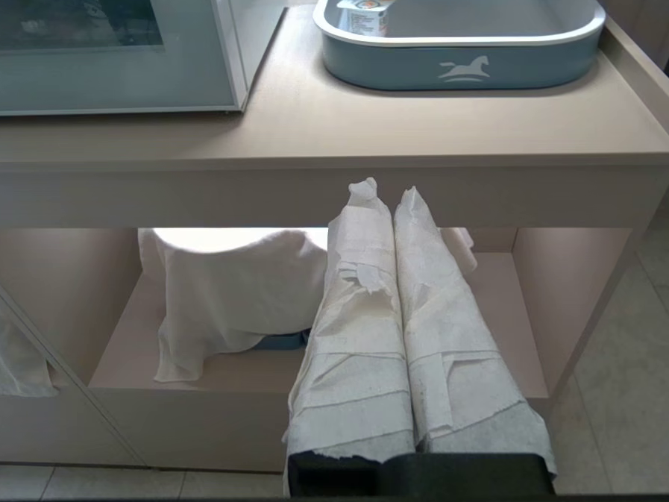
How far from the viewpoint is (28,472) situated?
1197mm

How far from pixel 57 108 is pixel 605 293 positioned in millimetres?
705

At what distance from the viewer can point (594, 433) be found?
46.32 inches

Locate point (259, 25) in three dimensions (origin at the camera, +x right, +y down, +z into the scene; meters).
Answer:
(-0.094, -0.282, 0.606)

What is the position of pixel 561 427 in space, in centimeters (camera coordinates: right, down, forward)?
(56.9, 44.0, 118.7)

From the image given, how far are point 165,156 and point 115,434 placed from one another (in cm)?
77.4

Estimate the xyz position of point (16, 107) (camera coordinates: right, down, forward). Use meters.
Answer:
(-0.356, -0.161, 0.549)

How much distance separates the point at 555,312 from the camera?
0.79m

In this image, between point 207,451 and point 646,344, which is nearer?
point 207,451

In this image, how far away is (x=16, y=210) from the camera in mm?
575

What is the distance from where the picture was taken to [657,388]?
4.103 ft

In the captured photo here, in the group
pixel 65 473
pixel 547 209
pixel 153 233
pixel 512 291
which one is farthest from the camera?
pixel 65 473

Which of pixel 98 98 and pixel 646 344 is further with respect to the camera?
pixel 646 344

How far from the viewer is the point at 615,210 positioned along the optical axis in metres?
0.53

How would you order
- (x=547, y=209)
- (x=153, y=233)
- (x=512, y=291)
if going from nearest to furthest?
(x=547, y=209) < (x=153, y=233) < (x=512, y=291)

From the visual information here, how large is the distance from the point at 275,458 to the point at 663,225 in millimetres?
1479

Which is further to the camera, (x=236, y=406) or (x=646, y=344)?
(x=646, y=344)

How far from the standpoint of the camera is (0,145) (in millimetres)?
537

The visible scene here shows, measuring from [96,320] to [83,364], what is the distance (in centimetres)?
8.3

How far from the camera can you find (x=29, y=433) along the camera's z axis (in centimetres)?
105.8

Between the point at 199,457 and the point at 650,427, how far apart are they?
1.10 m

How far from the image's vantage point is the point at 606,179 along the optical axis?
0.49 metres

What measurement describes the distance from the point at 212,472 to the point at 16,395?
46.8 centimetres
